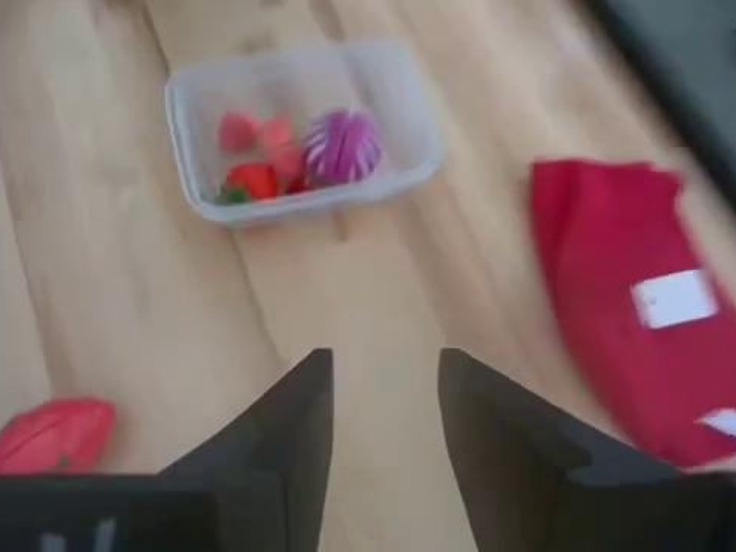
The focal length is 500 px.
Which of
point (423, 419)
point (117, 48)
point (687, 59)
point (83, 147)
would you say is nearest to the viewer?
point (423, 419)

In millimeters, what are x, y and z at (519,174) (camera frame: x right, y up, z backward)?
(122, 83, -410)

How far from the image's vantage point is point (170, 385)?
12.28 inches

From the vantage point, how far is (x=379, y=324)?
0.347m

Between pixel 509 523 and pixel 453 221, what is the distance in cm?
32.4

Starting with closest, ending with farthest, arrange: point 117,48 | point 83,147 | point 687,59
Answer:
point 83,147 → point 117,48 → point 687,59

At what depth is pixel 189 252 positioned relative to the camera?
344 mm

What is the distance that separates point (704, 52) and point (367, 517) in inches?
79.94

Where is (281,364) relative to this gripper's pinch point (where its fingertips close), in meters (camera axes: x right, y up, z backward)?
(-0.063, -0.039, -0.218)

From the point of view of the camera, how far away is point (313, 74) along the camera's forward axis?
0.413 m

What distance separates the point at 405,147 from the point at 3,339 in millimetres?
316

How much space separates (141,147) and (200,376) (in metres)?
0.181

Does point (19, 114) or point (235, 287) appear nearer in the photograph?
point (235, 287)

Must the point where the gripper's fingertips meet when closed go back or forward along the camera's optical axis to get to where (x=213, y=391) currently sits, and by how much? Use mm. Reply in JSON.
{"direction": "forward", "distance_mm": 205}

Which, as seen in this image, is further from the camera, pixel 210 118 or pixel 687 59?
pixel 687 59

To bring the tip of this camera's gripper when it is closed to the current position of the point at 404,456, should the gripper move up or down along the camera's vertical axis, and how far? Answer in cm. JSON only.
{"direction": "down", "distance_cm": 9.6}

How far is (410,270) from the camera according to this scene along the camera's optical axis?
0.365 meters

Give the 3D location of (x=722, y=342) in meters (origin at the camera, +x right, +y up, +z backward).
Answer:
(0.255, -0.048, -0.365)

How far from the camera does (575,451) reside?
0.064 m

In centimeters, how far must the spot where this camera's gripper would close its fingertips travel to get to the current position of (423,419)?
23.4

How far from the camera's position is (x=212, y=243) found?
349 millimetres

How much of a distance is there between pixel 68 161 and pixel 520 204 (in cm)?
34.6

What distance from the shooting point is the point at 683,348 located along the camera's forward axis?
1.183 ft

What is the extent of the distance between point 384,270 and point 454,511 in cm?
16.5

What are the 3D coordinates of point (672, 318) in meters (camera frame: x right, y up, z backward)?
(0.220, -0.031, -0.367)

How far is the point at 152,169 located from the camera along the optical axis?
36.3 centimetres
